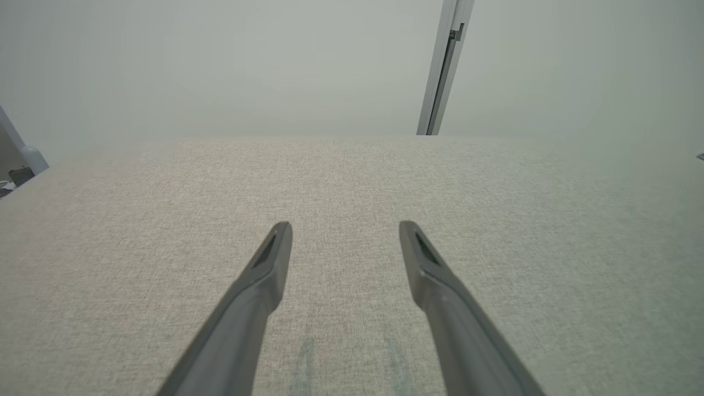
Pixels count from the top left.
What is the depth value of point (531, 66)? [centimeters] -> 63.8 cm
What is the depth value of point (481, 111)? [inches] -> 27.4 in
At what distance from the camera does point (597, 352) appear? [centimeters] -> 15.3 cm
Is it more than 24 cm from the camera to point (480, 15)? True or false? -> true
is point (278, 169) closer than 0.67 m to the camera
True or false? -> true
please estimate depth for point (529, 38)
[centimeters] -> 59.8 cm
